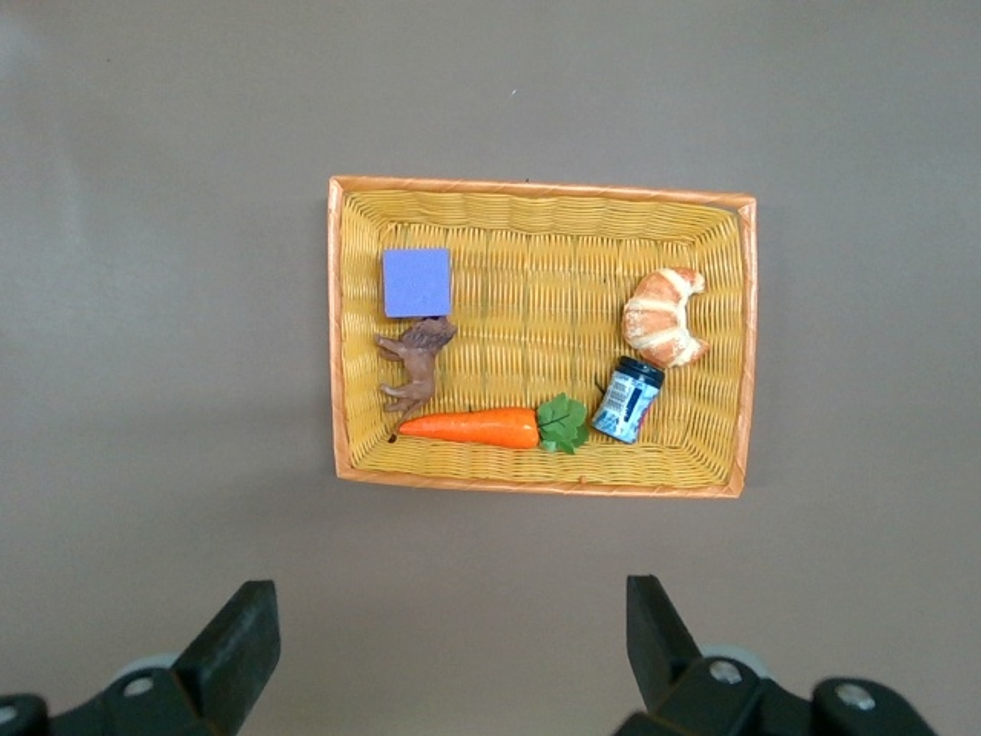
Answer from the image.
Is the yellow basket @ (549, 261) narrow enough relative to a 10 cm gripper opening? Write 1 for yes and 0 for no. 0
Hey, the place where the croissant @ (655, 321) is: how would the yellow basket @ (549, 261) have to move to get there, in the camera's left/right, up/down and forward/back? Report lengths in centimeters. 9.7 right, 6.3 down and 3.6 back
